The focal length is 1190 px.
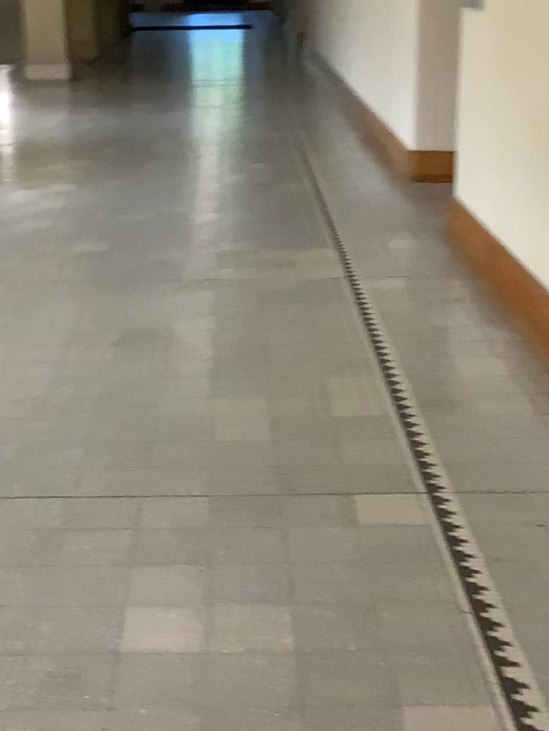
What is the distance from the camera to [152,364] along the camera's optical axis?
4.49 metres

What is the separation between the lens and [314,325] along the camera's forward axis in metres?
4.94

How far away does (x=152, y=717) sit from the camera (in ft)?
8.16

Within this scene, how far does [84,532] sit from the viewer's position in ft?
10.7

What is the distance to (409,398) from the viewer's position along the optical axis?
13.8 feet

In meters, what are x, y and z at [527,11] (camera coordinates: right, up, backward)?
(1.00, 1.39, -4.65)

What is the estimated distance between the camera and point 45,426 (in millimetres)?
3941

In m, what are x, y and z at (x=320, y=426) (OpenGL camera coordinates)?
(0.15, -0.20, -3.97)

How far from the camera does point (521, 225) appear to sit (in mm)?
4896

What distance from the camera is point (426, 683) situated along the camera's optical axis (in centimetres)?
261

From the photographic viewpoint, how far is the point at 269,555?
3.15 metres

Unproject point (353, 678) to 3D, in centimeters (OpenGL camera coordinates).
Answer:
(17, -67, -263)
